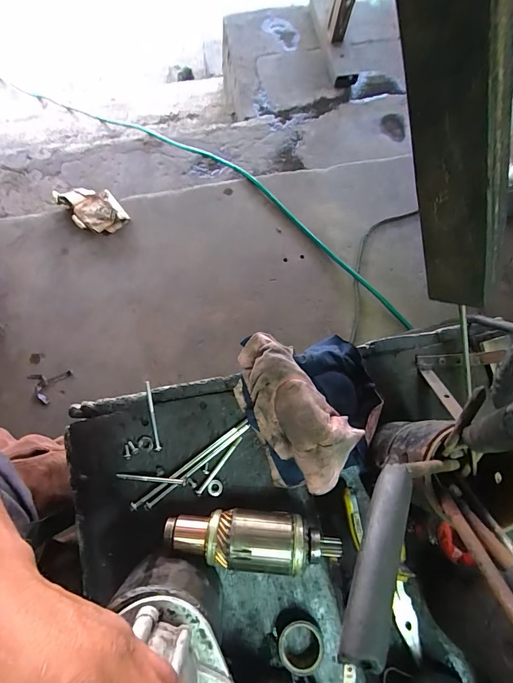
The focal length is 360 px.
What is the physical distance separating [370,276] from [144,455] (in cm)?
123.3

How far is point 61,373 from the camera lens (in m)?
1.262

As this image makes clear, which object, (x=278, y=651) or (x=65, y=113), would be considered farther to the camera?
(x=65, y=113)

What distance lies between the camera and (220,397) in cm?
44.0

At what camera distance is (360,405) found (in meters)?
0.439

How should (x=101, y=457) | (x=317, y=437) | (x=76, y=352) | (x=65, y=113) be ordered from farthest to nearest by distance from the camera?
1. (x=65, y=113)
2. (x=76, y=352)
3. (x=101, y=457)
4. (x=317, y=437)

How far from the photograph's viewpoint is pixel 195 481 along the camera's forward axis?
42.3 centimetres

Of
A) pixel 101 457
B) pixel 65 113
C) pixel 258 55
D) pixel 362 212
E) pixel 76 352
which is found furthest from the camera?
pixel 65 113

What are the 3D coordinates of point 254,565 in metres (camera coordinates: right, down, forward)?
(-0.002, 0.224, 0.361)

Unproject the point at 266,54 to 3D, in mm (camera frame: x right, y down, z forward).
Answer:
(48, -1435, 1802)

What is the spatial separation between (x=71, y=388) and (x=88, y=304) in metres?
0.315

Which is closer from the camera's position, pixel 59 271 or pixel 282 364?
pixel 282 364

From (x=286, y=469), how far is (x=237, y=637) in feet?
0.611

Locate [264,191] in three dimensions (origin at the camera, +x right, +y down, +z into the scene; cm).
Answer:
(3.4, -60.3, 145.0)

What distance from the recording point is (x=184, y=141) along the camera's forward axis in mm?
1803

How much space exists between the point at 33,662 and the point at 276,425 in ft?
0.975

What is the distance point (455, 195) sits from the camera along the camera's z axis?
0.137 m

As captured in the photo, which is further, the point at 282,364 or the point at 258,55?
the point at 258,55

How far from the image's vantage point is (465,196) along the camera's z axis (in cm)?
13.5

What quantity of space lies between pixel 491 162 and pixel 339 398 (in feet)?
1.084

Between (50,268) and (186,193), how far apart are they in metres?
0.589

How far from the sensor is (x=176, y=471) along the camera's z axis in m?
0.420

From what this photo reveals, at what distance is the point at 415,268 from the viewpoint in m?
1.401
